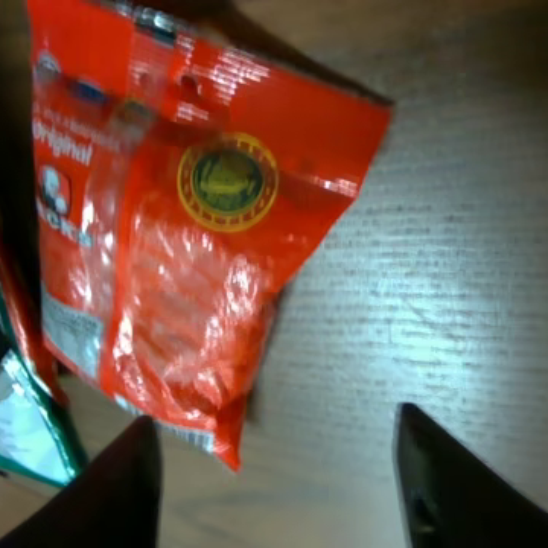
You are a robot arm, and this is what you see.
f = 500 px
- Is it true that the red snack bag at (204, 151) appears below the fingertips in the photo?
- no
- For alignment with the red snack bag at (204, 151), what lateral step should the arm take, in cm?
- left 1.7 centimeters
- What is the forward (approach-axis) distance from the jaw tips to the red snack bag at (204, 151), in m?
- roughly 0.064 meters
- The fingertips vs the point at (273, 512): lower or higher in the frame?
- higher
